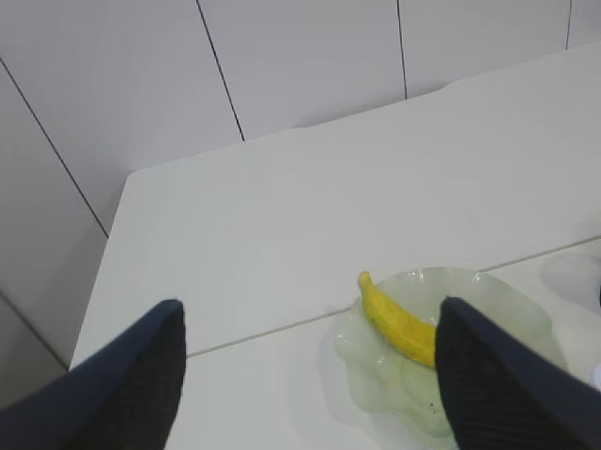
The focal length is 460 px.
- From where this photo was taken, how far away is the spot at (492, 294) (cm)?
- 51.8 cm
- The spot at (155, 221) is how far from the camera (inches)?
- 35.5 in
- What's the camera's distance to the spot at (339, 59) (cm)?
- 102.0 cm
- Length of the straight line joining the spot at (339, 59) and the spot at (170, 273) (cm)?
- 58.9 cm
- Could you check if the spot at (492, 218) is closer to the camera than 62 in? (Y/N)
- Y
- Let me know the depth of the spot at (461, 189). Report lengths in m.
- 0.761 m
